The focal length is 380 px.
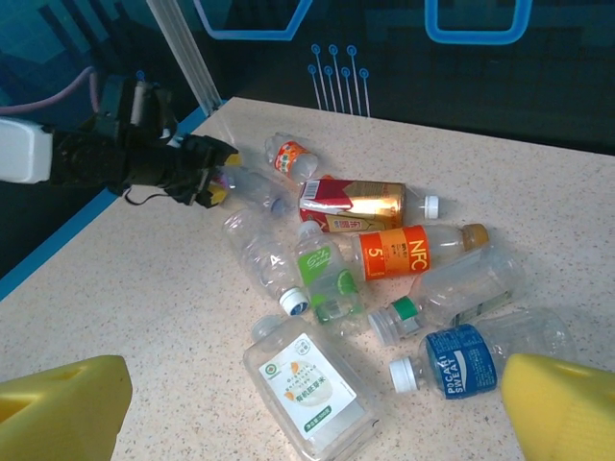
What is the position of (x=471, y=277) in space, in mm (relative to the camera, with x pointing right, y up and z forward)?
(167, -44, 385)

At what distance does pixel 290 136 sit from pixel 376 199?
0.226 m

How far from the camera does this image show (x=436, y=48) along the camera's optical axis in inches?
21.75

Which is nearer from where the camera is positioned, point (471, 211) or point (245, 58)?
point (471, 211)

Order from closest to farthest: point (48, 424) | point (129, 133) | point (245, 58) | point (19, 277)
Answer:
point (48, 424) → point (129, 133) → point (19, 277) → point (245, 58)

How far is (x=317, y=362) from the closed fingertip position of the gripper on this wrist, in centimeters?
29.4

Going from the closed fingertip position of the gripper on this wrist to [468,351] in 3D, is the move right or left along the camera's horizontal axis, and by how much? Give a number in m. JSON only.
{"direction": "right", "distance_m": 0.141}

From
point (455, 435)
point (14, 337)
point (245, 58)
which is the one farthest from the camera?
point (245, 58)

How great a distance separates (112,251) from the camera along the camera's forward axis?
2.086ft

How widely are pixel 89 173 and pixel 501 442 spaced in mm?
486

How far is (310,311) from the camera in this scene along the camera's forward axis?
0.470m

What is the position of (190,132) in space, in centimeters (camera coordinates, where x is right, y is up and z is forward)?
(-28.3, 24.6, 89.9)

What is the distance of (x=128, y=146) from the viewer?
0.433 meters

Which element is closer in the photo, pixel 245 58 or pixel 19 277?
pixel 19 277

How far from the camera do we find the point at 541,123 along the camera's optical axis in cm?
54.7

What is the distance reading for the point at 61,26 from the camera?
651 mm

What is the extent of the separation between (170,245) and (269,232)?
21.1 centimetres

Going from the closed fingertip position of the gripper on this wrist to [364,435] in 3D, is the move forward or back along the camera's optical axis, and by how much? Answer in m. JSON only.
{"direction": "forward", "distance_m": 0.245}

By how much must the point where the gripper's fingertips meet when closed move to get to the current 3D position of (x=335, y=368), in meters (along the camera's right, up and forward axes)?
(0.025, -0.095, 0.271)

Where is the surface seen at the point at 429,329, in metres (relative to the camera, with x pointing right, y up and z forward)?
(0.134, -0.106, 0.417)

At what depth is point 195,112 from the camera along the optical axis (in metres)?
0.921

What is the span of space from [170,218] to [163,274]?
0.124 m

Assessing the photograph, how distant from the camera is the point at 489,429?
34.5 centimetres

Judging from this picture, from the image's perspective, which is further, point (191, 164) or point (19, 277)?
point (19, 277)

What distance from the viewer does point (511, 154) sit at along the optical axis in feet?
1.841

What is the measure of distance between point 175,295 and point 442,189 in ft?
1.368

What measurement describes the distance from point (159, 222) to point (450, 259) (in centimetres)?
48.4
